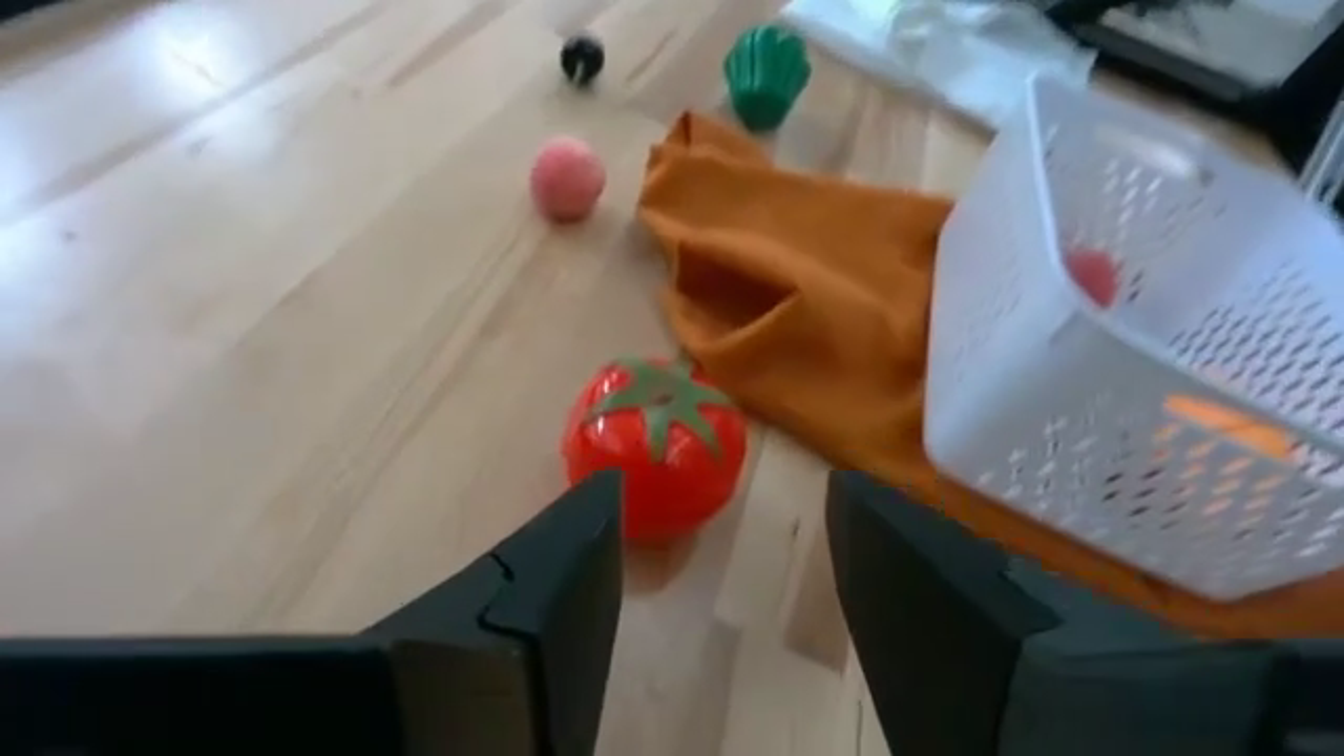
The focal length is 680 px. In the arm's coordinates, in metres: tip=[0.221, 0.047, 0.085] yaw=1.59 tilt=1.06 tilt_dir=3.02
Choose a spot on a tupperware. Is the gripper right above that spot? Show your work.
Tupperware: pixel (1145, 400)
Where the gripper would land: (623, 686)
Gap right in the picture ≈ 0.126 m
Gap up in the picture ≈ 0.060 m
Picture right, in the arm's axes = (cos(yaw), sin(yaw)) = (cos(1.59), sin(1.59)) = (-0.019, 1.000)
Picture up, in the arm's axes = (-sin(yaw), cos(yaw)) = (-1.000, -0.019)
Move = gap right × picture right + gap up × picture up = 0.126 × (-0.019, 1.000) + 0.060 × (-1.000, -0.019) = (-0.062, 0.125) m
New position = tip + move = (0.221, 0.047) + (-0.062, 0.125) = (0.159, 0.172) m
Length of the move = √((-0.062)² + 0.125²) = 0.140 m
Lined up (within 0.02 m)? 0.140 ≥ 0.02, so no
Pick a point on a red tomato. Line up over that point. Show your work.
Red tomato: pixel (654, 446)
Where the gripper would land: (623, 686)
Gap right in the picture ≈ -0.003 m
Gap up in the picture ≈ 0.048 m
Picture right, in the arm's axes = (cos(yaw), sin(yaw)) = (cos(1.59), sin(1.59)) = (-0.019, 1.000)
Picture up, in the arm's axes = (-sin(yaw), cos(yaw)) = (-1.000, -0.019)
Move = gap right × picture right + gap up × picture up = -0.003 × (-0.019, 1.000) + 0.048 × (-1.000, -0.019) = (-0.048, -0.004) m
New position = tip + move = (0.221, 0.047) + (-0.048, -0.004) = (0.173, 0.043) m
Length of the move = √((-0.048)² + (-0.004)²) = 0.048 m
Lined up before moving (within 0.02 m)? 0.048 ≥ 0.02, so no
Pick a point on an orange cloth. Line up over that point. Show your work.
Orange cloth: pixel (809, 295)
Where the gripper would land: (623, 686)
Gap right in the picture ≈ 0.051 m
Gap up in the picture ≈ 0.122 m
Picture right, in the arm's axes = (cos(yaw), sin(yaw)) = (cos(1.59), sin(1.59)) = (-0.019, 1.000)
Picture up, in the arm's axes = (-sin(yaw), cos(yaw)) = (-1.000, -0.019)
Move = gap right × picture right + gap up × picture up = 0.051 × (-0.019, 1.000) + 0.122 × (-1.000, -0.019) = (-0.123, 0.049) m
New position = tip + move = (0.221, 0.047) + (-0.123, 0.049) = (0.098, 0.096) m
Length of the move = √((-0.123)² + 0.049²) = 0.132 m
Lined up before moving (within 0.02 m)? 0.132 ≥ 0.02, so no
